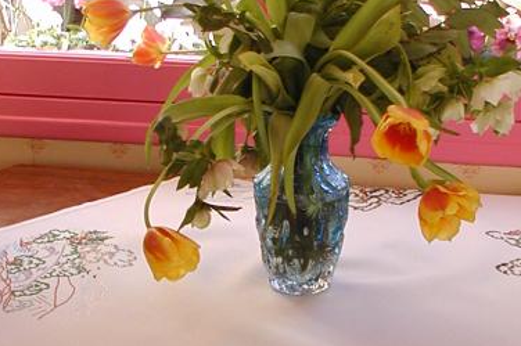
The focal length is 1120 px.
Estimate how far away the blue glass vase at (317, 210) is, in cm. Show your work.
Edges: (313, 125), (326, 289)
Physical size ≈ 20.0 cm
Apparent size = √((326 - 313)² + (289 - 125)²) = 165 px
Distance from the camera = focal length × physical size / apparent size = 1120 × 20.0 / 165 = 135.8 cm
